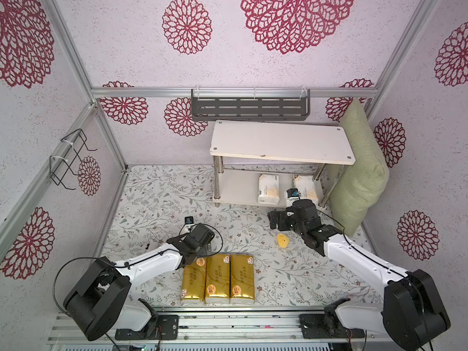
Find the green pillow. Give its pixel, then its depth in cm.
(357, 185), 77.5 cm
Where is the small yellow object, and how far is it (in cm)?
(283, 240), 93.4 cm
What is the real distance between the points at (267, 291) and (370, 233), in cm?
57.8
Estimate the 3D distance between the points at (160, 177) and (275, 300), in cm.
78.6
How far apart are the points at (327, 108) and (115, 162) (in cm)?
108.9
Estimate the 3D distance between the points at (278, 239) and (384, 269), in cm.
49.3
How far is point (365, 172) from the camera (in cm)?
72.4
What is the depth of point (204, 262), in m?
0.827
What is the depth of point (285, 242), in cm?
92.9
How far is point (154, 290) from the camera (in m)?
0.833
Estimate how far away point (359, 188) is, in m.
0.775
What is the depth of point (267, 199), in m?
0.967
